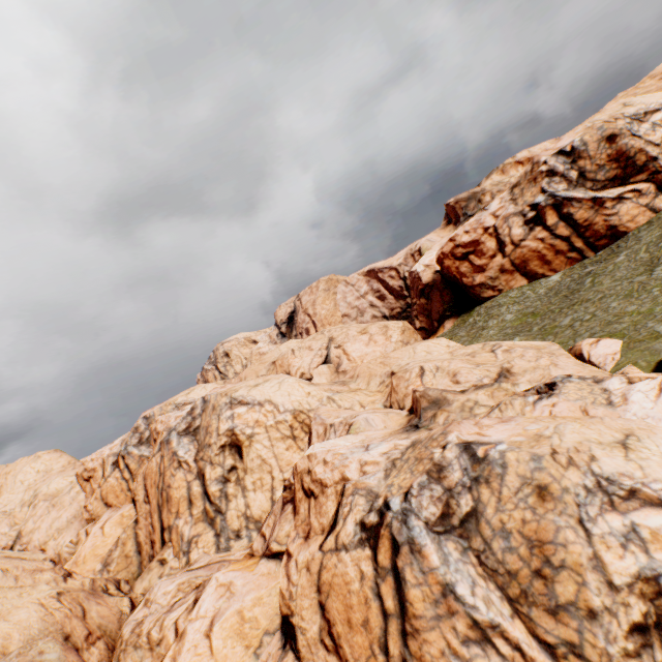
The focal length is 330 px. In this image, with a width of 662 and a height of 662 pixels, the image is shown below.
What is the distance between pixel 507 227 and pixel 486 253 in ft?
14.0

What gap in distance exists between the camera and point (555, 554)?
24.9 ft

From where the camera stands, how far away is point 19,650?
12.5 metres

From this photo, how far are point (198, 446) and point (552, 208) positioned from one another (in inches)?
1847

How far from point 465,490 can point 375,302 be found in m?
70.0

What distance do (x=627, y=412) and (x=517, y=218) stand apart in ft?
122

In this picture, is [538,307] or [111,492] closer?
[538,307]

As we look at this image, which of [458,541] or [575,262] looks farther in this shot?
[575,262]

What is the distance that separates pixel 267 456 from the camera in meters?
26.9

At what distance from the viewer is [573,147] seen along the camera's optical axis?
1559 inches

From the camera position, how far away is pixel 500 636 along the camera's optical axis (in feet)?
23.8

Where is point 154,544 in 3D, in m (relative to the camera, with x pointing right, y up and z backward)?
(-15.94, -19.31, -29.92)

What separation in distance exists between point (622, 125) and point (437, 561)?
1969 inches

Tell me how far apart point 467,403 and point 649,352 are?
1043cm

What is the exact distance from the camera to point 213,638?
45.1 ft

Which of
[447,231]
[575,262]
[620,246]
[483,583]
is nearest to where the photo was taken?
[483,583]

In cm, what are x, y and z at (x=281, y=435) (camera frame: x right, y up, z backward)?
(-405, -866, -2730)

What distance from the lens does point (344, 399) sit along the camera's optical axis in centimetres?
2972

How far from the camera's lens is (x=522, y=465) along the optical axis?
9000 mm

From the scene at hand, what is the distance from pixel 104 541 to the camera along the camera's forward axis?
118 feet

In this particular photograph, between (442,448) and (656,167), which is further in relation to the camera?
(656,167)

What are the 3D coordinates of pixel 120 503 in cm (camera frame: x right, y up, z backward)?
(-2532, -2071, -3981)

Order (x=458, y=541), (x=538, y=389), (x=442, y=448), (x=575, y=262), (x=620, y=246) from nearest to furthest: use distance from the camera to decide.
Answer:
1. (x=458, y=541)
2. (x=442, y=448)
3. (x=538, y=389)
4. (x=620, y=246)
5. (x=575, y=262)
